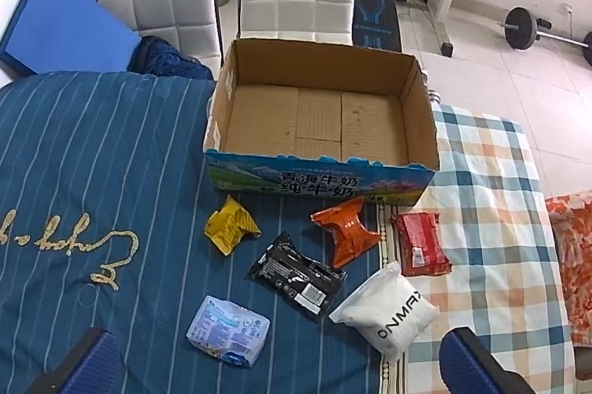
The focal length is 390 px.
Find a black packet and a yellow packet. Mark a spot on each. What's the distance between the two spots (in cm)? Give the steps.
Black packet: pixel (308, 284), depth: about 51.8 cm
Yellow packet: pixel (228, 223), depth: about 51.6 cm
Offset in the image plane: about 13.5 cm
Depth offset = 51.8 - 51.6 = 0.2 cm
Total distance = sqrt(offset in the image plane^2 + depth offset^2) = sqrt(13.5^2 + 0.2^2) = 13.5 cm
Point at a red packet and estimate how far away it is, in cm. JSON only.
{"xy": [421, 258], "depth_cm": 52.6}
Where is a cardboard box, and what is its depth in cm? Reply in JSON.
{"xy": [302, 118], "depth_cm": 65.4}
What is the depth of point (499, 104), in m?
1.675
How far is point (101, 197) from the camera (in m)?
0.571
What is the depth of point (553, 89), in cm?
178.7
